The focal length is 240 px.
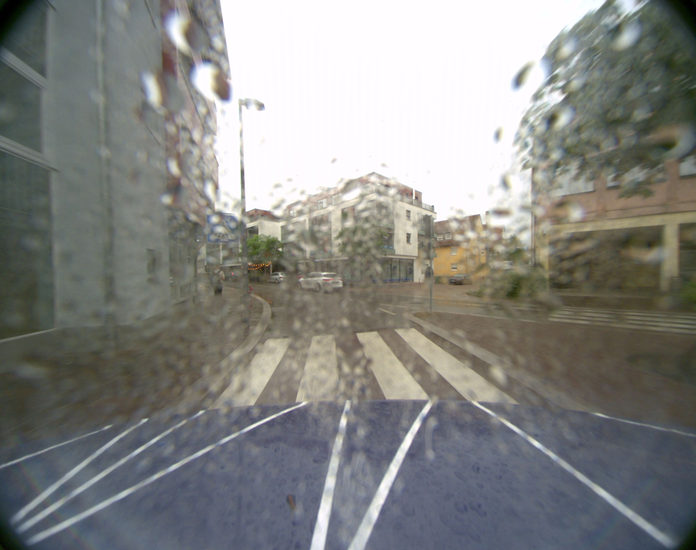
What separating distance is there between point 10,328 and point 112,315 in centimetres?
171

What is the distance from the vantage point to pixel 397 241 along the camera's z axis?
1136 inches

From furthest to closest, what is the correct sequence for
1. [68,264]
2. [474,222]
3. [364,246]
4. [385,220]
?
1. [474,222]
2. [385,220]
3. [364,246]
4. [68,264]

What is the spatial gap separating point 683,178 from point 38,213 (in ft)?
65.2

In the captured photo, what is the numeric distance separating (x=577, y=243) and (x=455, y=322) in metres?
15.2

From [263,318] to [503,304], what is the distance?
10.5 meters

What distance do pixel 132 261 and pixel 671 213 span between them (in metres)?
18.1

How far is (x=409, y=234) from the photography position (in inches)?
1217

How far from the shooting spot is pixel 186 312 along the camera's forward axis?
9866 mm

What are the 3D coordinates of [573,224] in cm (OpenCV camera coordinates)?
(1058, -249, 1152)

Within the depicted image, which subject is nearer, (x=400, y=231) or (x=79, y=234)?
(x=79, y=234)

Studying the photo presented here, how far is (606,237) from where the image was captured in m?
13.3

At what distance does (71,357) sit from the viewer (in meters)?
4.51

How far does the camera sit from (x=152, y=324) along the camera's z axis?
590cm

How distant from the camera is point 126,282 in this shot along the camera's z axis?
15.7 feet

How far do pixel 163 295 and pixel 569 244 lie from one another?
75.5ft

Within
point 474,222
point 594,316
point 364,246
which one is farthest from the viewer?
point 474,222

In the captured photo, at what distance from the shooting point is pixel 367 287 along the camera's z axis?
23.9m

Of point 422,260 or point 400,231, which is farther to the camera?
point 422,260

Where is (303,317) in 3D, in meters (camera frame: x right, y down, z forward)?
(-1.69, 1.45, 8.91)

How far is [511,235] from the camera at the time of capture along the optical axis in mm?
47801

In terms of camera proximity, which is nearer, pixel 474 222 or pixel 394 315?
pixel 394 315

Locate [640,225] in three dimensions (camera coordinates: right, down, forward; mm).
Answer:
(12268, -2204, 10300)
